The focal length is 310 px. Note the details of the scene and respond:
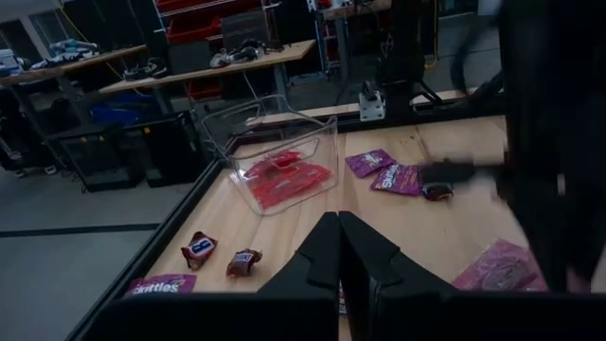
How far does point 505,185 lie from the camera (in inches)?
8.27

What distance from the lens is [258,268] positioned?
365 millimetres

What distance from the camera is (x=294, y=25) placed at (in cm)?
319.0

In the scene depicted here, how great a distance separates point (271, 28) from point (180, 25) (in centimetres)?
119.3

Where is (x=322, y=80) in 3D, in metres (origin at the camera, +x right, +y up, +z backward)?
(0.211, 1.137, -3.746)

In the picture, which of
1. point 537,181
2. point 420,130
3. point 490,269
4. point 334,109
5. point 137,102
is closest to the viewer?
point 537,181

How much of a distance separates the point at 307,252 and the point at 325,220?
0.025 meters

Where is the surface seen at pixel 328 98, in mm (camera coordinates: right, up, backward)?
(241, 777, -3218)

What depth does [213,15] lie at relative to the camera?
324.7cm

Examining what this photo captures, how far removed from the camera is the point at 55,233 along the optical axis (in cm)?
213.6

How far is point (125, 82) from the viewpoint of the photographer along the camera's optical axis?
259.1 cm

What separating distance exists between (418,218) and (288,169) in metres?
0.234

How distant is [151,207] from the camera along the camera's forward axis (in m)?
2.206

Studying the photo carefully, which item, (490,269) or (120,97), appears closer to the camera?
(490,269)

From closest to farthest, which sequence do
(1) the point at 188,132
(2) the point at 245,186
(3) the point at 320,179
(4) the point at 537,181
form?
(4) the point at 537,181 → (3) the point at 320,179 → (2) the point at 245,186 → (1) the point at 188,132

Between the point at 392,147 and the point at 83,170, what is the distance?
112.81 inches

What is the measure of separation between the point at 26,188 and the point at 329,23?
3.297 meters

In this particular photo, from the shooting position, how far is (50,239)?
6.835 ft

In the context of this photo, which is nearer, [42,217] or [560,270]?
[560,270]

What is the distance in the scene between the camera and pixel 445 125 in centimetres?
59.9

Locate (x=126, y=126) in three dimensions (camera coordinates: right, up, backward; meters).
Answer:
(-1.379, 0.360, -2.350)

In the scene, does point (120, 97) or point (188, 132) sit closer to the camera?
point (188, 132)

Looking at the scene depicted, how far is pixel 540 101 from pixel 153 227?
2152 millimetres
